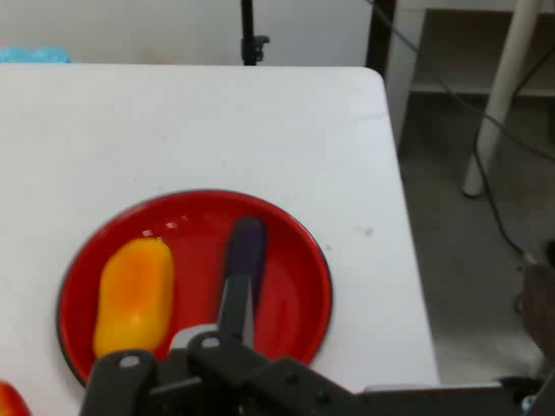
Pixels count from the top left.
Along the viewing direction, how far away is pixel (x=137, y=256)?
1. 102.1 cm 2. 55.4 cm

2

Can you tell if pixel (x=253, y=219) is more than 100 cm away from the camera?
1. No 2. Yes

1

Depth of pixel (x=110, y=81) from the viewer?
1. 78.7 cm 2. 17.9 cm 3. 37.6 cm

1

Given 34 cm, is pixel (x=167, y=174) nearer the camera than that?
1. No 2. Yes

1

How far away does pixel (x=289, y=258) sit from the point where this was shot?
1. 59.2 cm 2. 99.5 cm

1

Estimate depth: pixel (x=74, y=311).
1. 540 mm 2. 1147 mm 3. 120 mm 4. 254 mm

1

